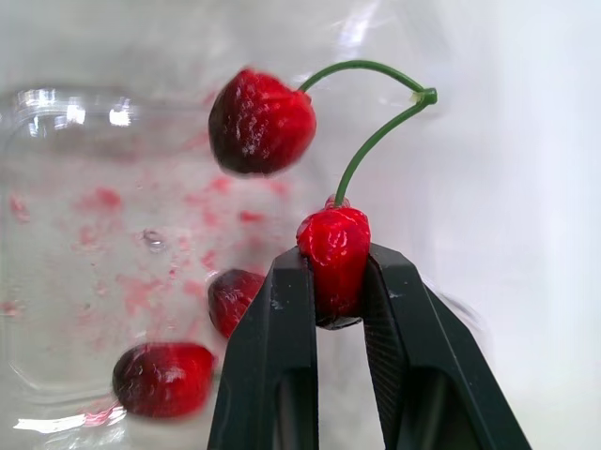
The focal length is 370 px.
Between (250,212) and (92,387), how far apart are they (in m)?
0.083

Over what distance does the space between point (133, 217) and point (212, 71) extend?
2.66 inches

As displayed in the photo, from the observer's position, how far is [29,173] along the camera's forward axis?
128mm

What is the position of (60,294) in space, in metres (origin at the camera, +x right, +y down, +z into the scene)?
(-0.084, 0.024, 0.126)

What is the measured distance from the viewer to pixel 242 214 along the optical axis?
14.9 centimetres

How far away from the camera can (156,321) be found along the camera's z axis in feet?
0.441

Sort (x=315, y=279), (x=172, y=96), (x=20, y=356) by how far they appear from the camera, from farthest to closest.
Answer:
(x=172, y=96) → (x=20, y=356) → (x=315, y=279)

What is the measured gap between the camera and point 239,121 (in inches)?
3.41

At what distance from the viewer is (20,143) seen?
12.8cm

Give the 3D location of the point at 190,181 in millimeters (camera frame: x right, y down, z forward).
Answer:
(-44, -18, 144)

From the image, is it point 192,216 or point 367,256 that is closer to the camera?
point 367,256

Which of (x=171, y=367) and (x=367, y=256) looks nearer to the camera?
(x=367, y=256)

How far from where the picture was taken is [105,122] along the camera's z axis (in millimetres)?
137

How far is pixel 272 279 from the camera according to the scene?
0.244ft

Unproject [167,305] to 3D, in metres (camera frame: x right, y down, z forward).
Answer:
(-0.050, 0.029, 0.136)

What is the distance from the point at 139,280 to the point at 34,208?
43mm

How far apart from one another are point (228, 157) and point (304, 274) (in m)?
0.037

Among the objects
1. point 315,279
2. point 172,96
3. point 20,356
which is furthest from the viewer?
point 172,96

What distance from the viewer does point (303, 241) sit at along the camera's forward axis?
8.8cm

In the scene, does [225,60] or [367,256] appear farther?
[225,60]

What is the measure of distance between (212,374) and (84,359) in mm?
44

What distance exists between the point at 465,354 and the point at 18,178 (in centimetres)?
14.7

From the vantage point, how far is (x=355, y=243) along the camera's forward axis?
8.5 centimetres
